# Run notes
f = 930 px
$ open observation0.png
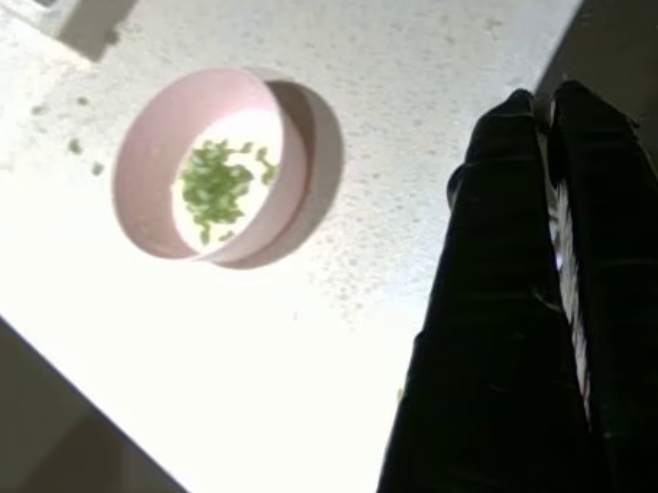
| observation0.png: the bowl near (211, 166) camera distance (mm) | 591 |
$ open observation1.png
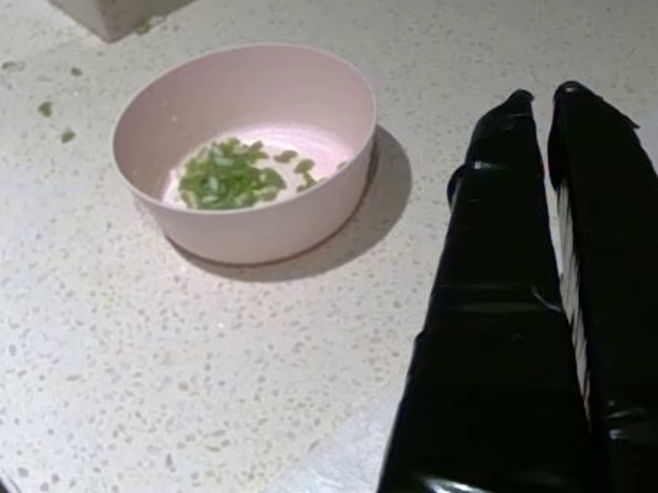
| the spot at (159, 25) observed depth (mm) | 568 |
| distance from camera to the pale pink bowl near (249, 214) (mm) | 388 |
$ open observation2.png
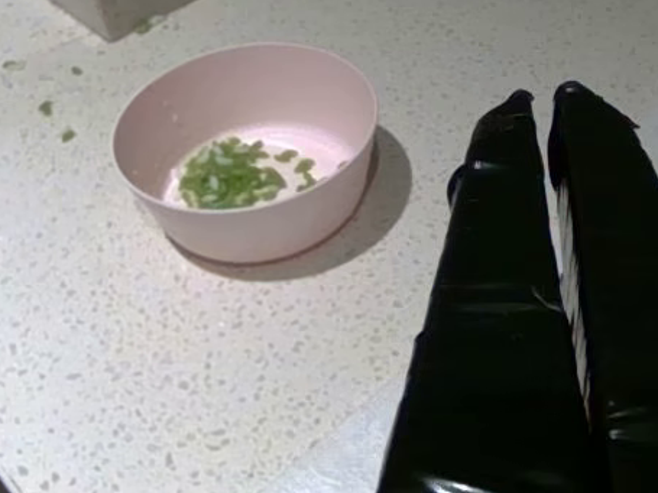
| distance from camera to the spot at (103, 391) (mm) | 394 |
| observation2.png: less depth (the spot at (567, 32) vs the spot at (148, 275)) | spot at (148, 275) |
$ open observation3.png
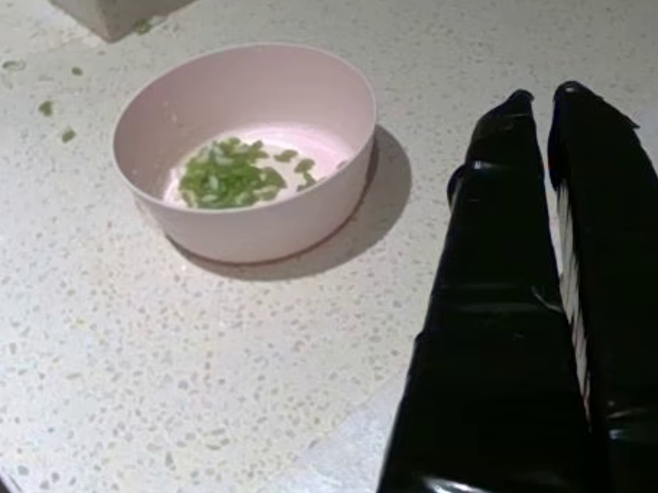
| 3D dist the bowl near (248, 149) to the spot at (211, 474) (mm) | 173 |
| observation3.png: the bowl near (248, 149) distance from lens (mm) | 473 |
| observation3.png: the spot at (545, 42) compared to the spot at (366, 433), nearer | spot at (366, 433) |
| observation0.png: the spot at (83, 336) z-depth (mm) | 614 |
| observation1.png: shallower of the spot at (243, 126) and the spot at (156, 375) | spot at (156, 375) |
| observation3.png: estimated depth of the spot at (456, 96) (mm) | 490 |
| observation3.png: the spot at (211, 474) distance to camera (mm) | 360 |
